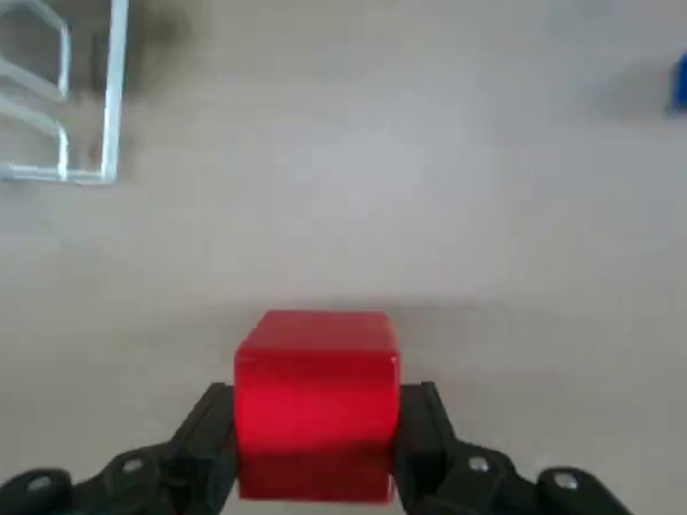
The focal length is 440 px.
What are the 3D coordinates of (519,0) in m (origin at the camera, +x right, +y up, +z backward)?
(0.111, 0.162, -0.274)

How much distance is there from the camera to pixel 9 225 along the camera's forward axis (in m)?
0.296

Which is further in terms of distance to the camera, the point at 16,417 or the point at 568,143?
the point at 16,417

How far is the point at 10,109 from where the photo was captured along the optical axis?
0.951 ft

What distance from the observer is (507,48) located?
10.86 inches

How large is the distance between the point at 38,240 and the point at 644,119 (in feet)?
1.322

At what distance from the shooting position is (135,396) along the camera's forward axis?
0.982 ft

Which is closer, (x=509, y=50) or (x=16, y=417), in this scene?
(x=509, y=50)

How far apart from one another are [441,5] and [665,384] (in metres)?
0.286

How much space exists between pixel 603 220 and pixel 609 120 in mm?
64

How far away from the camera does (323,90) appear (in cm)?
28.3

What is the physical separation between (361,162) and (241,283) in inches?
4.37

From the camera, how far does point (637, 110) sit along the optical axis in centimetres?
27.5

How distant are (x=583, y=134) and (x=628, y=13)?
7.9cm

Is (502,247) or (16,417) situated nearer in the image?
(502,247)

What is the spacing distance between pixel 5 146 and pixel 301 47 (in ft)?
0.672

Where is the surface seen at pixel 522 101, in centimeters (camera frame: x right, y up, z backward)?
(11.3, 9.9, -27.7)

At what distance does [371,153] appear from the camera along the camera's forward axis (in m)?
0.283

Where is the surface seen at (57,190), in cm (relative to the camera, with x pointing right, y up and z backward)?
(-19.0, 4.5, -29.4)

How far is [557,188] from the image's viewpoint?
11.00 inches

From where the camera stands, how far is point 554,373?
0.287m
